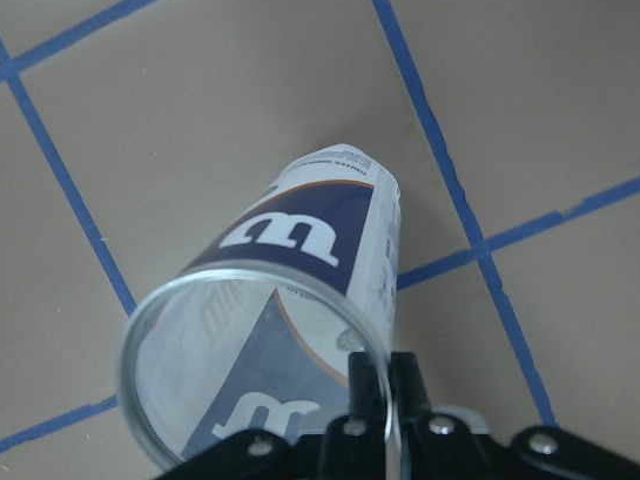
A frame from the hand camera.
1. What depth does the camera see the spot at (x=296, y=147) at?
(A) 362 millimetres (B) 172 millimetres
A
2. please estimate depth for the spot at (x=453, y=83)
(A) 160 millimetres (B) 75 millimetres (C) 344 millimetres (D) 736 millimetres
C
3. If you stretched a string from the spot at (x=108, y=159) straight to the spot at (x=248, y=88), how long would it be?
(A) 59 millimetres (B) 107 millimetres
B
4. Does the spot at (x=538, y=304) lie farther from the camera than the spot at (x=275, y=216)?
(A) Yes (B) No
A
5. How far does the camera sit from the spot at (x=108, y=159)?
(A) 51 millimetres (B) 194 millimetres (C) 100 millimetres (D) 378 millimetres
D
6. Find the depth of the spot at (x=248, y=88).
(A) 227 millimetres (B) 360 millimetres
B
7. How far from the spot at (x=67, y=282) is the spot at (x=296, y=147)?
(A) 55 millimetres (B) 30 millimetres (C) 190 millimetres (D) 103 millimetres
C
8. How much distance separates the camera from the spot at (x=67, y=282)?
(A) 396 millimetres (B) 102 millimetres (C) 201 millimetres
A
